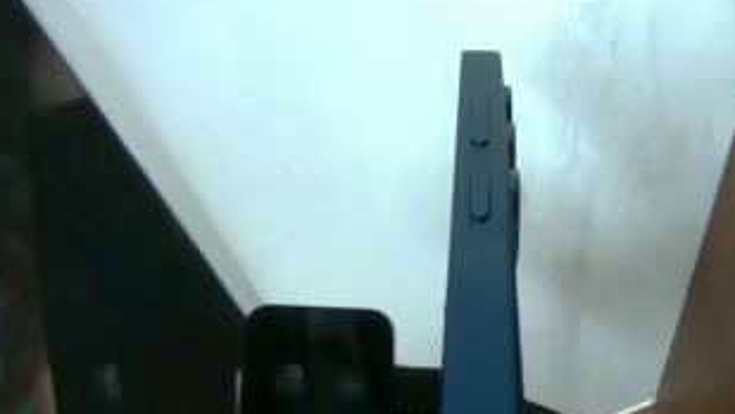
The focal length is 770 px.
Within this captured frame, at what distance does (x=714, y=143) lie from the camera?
0.559m

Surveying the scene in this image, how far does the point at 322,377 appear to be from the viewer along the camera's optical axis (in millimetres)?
226

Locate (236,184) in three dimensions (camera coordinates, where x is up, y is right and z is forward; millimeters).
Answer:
(12, -73, 466)

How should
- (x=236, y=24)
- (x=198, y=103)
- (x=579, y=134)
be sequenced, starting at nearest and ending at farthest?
1. (x=236, y=24)
2. (x=198, y=103)
3. (x=579, y=134)

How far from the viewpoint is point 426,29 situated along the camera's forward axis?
1.356 feet

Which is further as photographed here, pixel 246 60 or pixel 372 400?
pixel 246 60

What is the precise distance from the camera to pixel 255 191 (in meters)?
0.475

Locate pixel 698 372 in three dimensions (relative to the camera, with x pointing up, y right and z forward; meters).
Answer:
(-0.177, 0.356, 0.780)

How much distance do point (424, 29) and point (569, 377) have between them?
1.730 feet

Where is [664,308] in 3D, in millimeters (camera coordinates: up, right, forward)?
(-103, 305, 755)

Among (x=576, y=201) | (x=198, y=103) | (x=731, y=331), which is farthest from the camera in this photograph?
(x=731, y=331)

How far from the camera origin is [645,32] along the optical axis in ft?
1.484

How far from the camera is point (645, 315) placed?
0.756 meters

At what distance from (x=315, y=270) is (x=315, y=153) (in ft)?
0.374

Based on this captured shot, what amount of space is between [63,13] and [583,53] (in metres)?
0.272

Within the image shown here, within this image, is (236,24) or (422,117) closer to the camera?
(236,24)

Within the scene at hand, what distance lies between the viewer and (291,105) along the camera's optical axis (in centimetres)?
43.2

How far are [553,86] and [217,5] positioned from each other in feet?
0.668

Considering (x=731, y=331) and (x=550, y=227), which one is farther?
(x=731, y=331)

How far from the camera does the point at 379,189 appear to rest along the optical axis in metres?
0.501

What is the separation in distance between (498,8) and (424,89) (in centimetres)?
6.2

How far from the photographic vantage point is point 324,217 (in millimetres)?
511

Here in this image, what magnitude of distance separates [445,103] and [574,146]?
0.114 meters
